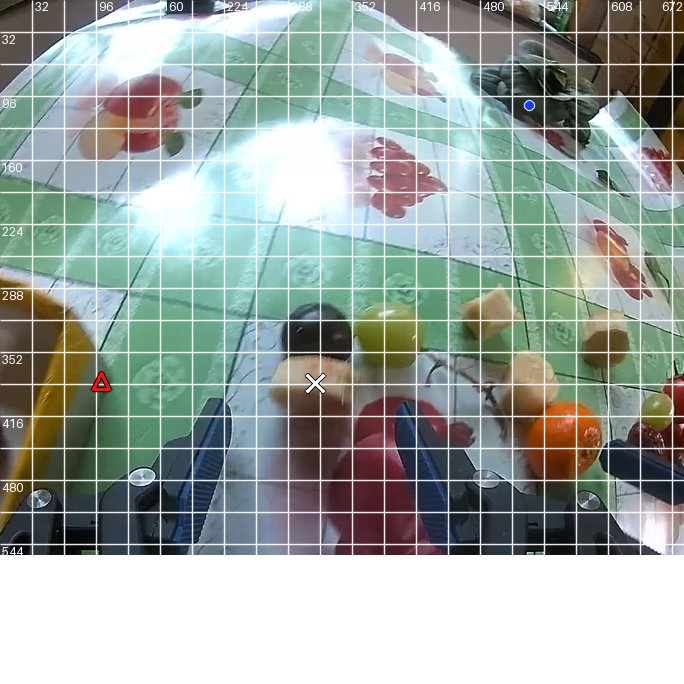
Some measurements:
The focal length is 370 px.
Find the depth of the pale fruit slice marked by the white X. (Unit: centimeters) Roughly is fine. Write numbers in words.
twelve centimetres
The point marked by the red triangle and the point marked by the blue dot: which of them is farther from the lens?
the point marked by the blue dot
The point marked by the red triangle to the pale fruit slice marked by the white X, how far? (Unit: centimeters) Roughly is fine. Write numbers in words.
nine centimetres
